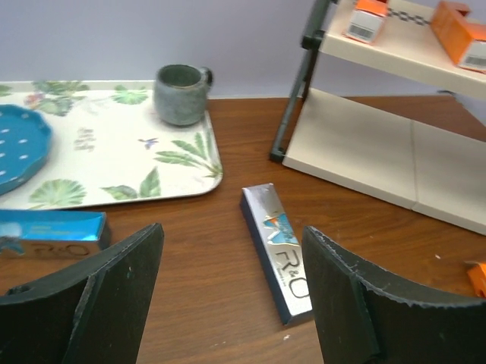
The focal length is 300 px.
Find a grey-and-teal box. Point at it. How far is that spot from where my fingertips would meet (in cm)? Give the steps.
Where the fingertips would meet: pixel (231, 233), depth ≈ 14.8 cm
Grey-and-teal box: pixel (42, 234), depth ≈ 33.6 cm
Ahead = object depth - fingertip depth = 33.6 - 14.8 = 18.8 cm
Right of the fingertips ≈ -22.7 cm
Down from the fingertips ≈ 3.3 cm
Total distance = √(ahead² + right² + down²) = √(18.8² + (-22.7)² + 3.3²) = 29.7 cm
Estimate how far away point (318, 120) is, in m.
0.587
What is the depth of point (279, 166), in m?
0.526
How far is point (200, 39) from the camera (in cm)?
56.7
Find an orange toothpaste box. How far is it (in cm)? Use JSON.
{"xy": [461, 37], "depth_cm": 34.8}
